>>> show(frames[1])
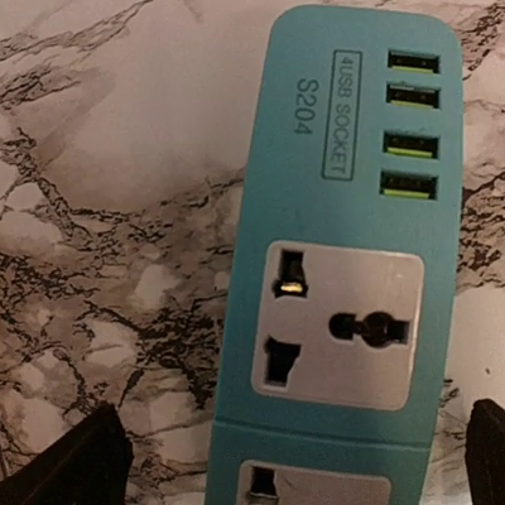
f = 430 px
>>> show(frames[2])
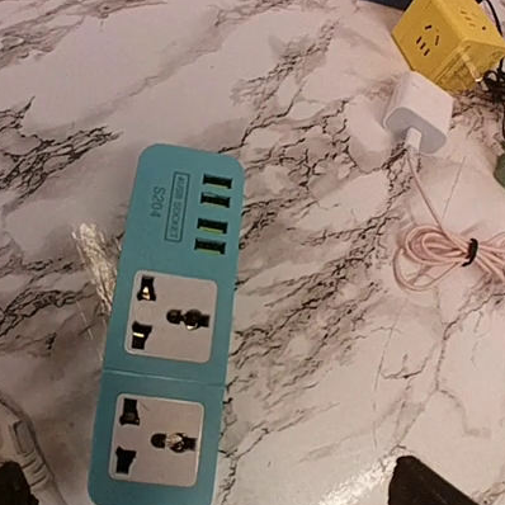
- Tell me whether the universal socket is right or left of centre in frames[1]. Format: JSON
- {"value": "right"}
